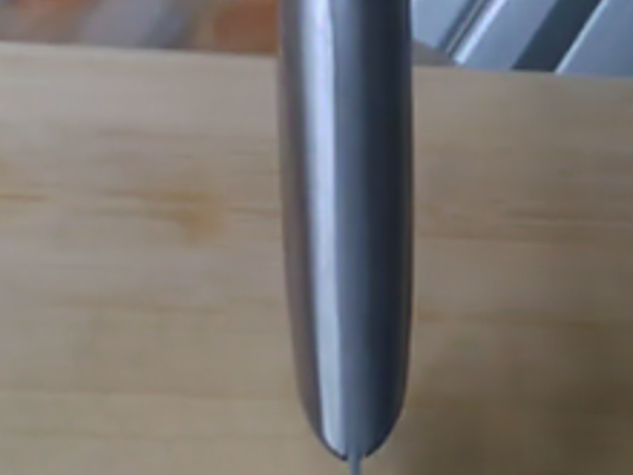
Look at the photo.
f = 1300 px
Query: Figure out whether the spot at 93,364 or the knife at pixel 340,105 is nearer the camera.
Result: knife at pixel 340,105
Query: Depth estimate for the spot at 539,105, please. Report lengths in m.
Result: 0.30
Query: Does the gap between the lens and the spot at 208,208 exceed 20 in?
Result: no
